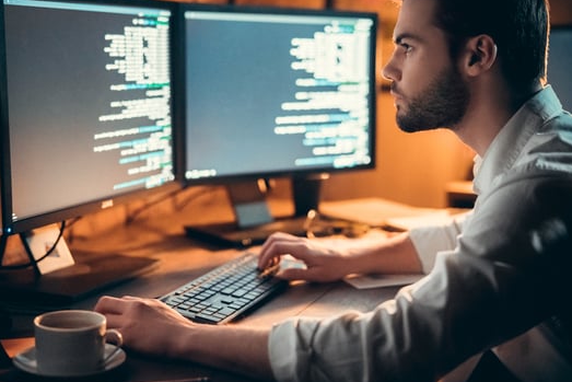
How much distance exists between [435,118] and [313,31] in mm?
648

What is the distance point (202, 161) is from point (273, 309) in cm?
56

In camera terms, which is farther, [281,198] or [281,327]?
[281,198]

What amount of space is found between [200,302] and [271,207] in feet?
2.86

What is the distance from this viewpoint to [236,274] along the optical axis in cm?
148

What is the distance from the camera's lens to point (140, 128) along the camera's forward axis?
5.29ft

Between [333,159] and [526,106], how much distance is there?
0.80 m

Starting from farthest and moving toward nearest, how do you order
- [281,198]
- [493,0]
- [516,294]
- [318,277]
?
[281,198] > [318,277] > [493,0] > [516,294]

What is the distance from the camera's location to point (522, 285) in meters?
0.99

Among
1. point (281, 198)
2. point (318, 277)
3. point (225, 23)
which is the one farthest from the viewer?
point (281, 198)

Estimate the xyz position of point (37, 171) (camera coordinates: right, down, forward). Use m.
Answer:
(-0.43, -0.03, 1.36)

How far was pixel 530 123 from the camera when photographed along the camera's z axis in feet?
4.01

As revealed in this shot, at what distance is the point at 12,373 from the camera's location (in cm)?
103

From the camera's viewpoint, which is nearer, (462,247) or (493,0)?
(462,247)

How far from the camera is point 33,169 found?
4.43 ft

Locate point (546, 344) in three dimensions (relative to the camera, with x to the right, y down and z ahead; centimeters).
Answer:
(38, 22, 115)

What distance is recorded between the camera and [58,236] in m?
1.51

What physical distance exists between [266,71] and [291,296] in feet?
2.12

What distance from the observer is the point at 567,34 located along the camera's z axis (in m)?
2.11

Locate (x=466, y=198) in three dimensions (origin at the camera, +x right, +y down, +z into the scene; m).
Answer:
(0.49, 0.02, 2.16)

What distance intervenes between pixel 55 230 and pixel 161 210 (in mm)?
589

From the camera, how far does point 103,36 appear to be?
1474 mm

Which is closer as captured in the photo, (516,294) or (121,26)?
(516,294)
